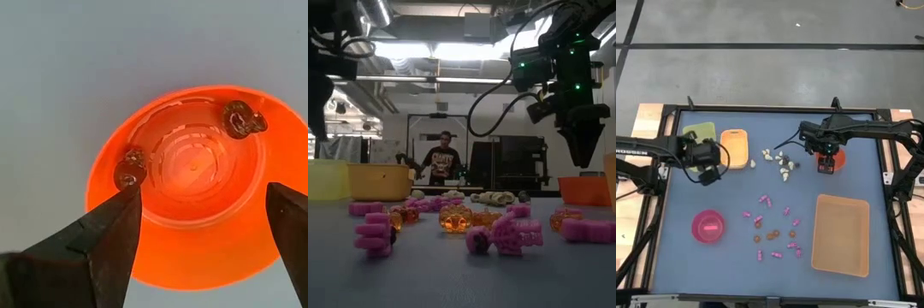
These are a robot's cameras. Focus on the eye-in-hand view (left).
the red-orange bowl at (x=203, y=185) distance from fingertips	0.071m
